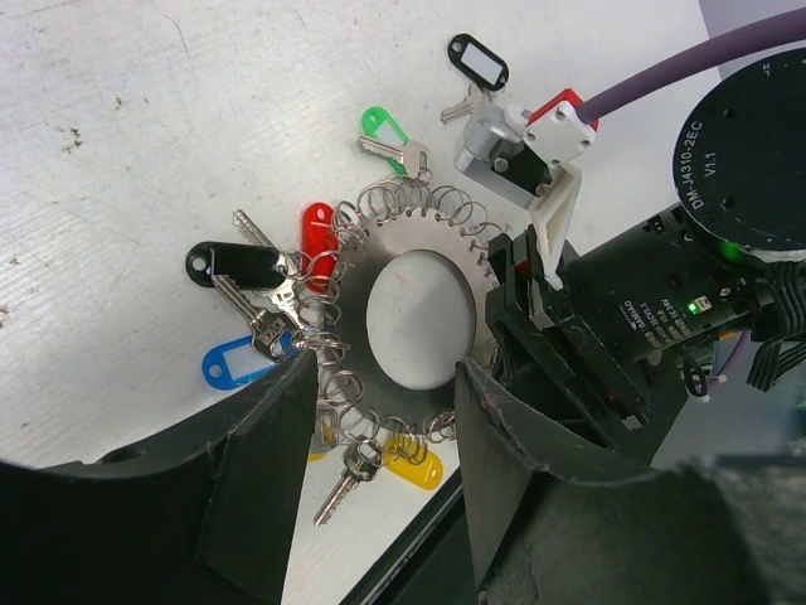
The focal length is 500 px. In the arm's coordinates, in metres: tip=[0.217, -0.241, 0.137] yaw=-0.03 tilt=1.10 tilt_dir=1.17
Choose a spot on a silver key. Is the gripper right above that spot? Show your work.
Silver key: pixel (362, 466)
Going straight down, the gripper lands at: (254, 359)
Error right in the picture ~ 0.065 m
Error up in the picture ~ -0.061 m
Picture right, in the arm's axes = (cos(yaw), sin(yaw)) = (cos(-0.03), sin(-0.03)) = (1.000, -0.030)
Picture up, in the arm's axes = (-sin(yaw), cos(yaw)) = (0.030, 1.000)
Move = error right * picture right + error up * picture up = 0.065 * (1.000, -0.030) + (-0.061) * (0.030, 1.000) = (0.063, -0.063) m
New position = tip + move = (0.217, -0.241) + (0.063, -0.063) = (0.280, -0.304) m
Distance to move = sqrt(0.063**2 + (-0.063)**2) = 0.089 m
Lined up (within 0.02 m)? 0.089 >= 0.02, so no
